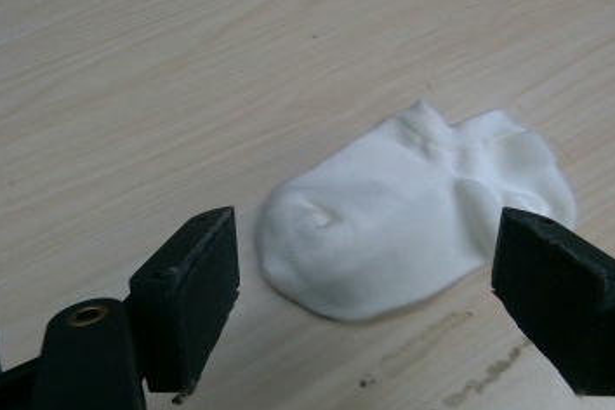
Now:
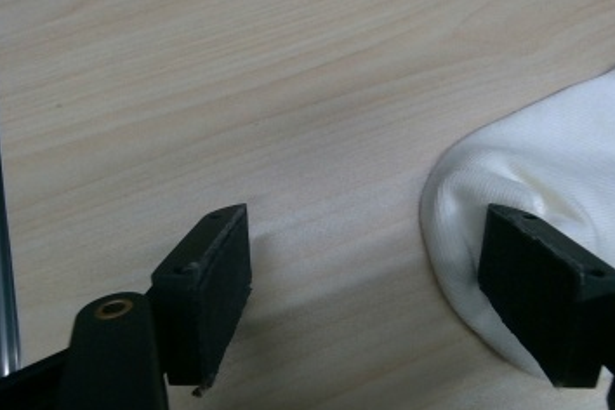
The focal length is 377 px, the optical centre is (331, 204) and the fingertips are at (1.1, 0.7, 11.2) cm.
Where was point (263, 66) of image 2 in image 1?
[161, 139]
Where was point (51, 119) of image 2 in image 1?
[6, 192]
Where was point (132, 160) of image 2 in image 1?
[71, 215]
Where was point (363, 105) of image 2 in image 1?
[232, 158]
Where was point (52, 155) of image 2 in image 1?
[10, 218]
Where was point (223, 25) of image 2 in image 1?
[130, 113]
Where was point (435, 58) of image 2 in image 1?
[281, 121]
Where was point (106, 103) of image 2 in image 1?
[47, 177]
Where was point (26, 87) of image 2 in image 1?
out of view
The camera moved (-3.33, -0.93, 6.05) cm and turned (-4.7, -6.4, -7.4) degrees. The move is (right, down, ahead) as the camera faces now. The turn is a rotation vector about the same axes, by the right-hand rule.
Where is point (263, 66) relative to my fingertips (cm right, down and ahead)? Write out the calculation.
In image 1: (161, 139)
Lens distortion: small
Without the rotation = (161, 139) rotated by (4.7, 6.4, 7.4) degrees = (218, 92)
Parallax in x = 218 - 263 = -45 px
Pixels from centre = 218 - 331 = -113 px
Depth = (focal length × move right - pixels from centre × move ahead) / parallax = (377 × (-3.33) - (-113) × 6.05) / (-45) = (-1255.41 - (-683.65)) / (-45) = -571.76 / (-45) = 12.7 cm
Right of the camera = (x - centre x) × depth / focal length = (263 - 331) × 12.7 / 377 = -2.3 cm
Down from the camera = (y - centre y) × depth / focal length = (66 - 204) × 12.7 / 377 = -4.6 cm
Offset = (right, down, depth) - fingertips = (-2.3, -4.6, 12.7) - (1.1, 0.7, 11.2) = (-3.4, -5.3, 1.5) cm
Between the fingers? no
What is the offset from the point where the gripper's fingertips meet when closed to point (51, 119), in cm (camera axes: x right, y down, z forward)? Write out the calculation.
In image 1: (6, 192)
Lens distortion: small, but there's too little parallax to triangulate reliably
Estimated depth ≈ 12.3 cm
Right of the camera ≈ -9.3 cm
Down from the camera ≈ -2.8 cm
Offset = (right, down, depth) - fingertips = (-9.3, -2.8, 12.3) - (1.1, 0.7, 11.2) = (-10.4, -3.5, 1.1) cm
Between the fingers? no
